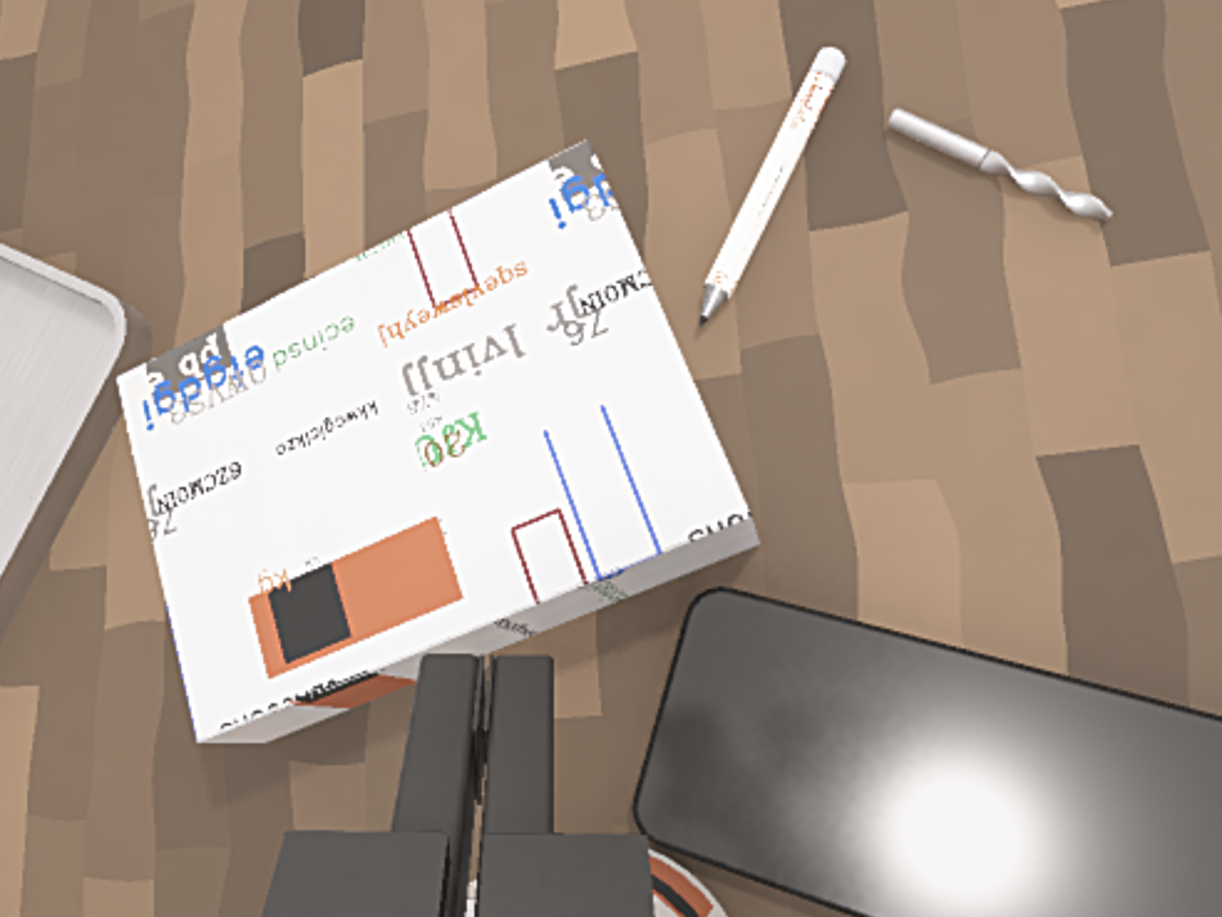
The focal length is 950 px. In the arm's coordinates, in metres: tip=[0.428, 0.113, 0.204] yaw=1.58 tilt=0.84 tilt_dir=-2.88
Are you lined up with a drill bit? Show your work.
Drill bit: pixel (994, 162)
Going straight down, the gripper lands at: (630, 713)
Offset right in the image ~ 0.105 m
Offset up in the image ~ 0.150 m
Image right, in the arm's axes = (cos(yaw), sin(yaw)) = (cos(1.58), sin(1.58)) = (-0.009, 1.000)
Image up, in the arm's axes = (-sin(yaw), cos(yaw)) = (-1.000, -0.009)
Move = offset right * image right + offset up * image up = 0.105 * (-0.009, 1.000) + 0.150 * (-1.000, -0.009) = (-0.151, 0.104) m
Target = tip + move = (0.428, 0.113) + (-0.151, 0.104) = (0.277, 0.217) m
Length of the move = sqrt((-0.151)**2 + 0.104**2) = 0.183 m
Lined up (within 0.02 m)? 0.183 >= 0.02, so no
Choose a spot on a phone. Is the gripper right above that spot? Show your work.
Phone: pixel (989, 811)
Going straight down, the gripper lands at: (630, 713)
Offset right in the image ~ 0.089 m
Offset up in the image ~ -0.023 m
Image right, in the arm's axes = (cos(yaw), sin(yaw)) = (cos(1.58), sin(1.58)) = (-0.009, 1.000)
Image up, in the arm's axes = (-sin(yaw), cos(yaw)) = (-1.000, -0.009)
Move = offset right * image right + offset up * image up = 0.089 * (-0.009, 1.000) + (-0.023) * (-1.000, -0.009) = (0.022, 0.089) m
Target = tip + move = (0.428, 0.113) + (0.022, 0.089) = (0.450, 0.202) m
Length of the move = sqrt(0.022**2 + 0.089**2) = 0.092 m
Lined up (within 0.02 m)? 0.092 >= 0.02, so no
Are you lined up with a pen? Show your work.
Pen: pixel (771, 180)
Going straight down, the gripper lands at: (630, 713)
Offset right in the image ~ 0.045 m
Offset up in the image ~ 0.153 m
Image right, in the arm's axes = (cos(yaw), sin(yaw)) = (cos(1.58), sin(1.58)) = (-0.009, 1.000)
Image up, in the arm's axes = (-sin(yaw), cos(yaw)) = (-1.000, -0.009)
Move = offset right * image right + offset up * image up = 0.045 * (-0.009, 1.000) + 0.153 * (-1.000, -0.009) = (-0.153, 0.044) m
Target = tip + move = (0.428, 0.113) + (-0.153, 0.044) = (0.275, 0.157) m
Length of the move = sqrt((-0.153)**2 + 0.044**2) = 0.159 m
Lined up (within 0.02 m)? 0.159 >= 0.02, so no
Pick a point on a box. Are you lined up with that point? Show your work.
Box: pixel (425, 458)
Going straight down, the gripper lands at: (630, 713)
Offset right in the image ~ -0.048 m
Offset up in the image ~ 0.067 m
Image right, in the arm's axes = (cos(yaw), sin(yaw)) = (cos(1.58), sin(1.58)) = (-0.009, 1.000)
Image up, in the arm's axes = (-sin(yaw), cos(yaw)) = (-1.000, -0.009)
Move = offset right * image right + offset up * image up = -0.048 * (-0.009, 1.000) + 0.067 * (-1.000, -0.009) = (-0.067, -0.049) m
Target = tip + move = (0.428, 0.113) + (-0.067, -0.049) = (0.361, 0.064) m
Length of the move = sqrt((-0.067)**2 + (-0.049)**2) = 0.083 m
Lined up (within 0.02 m)? 0.083 >= 0.02, so no
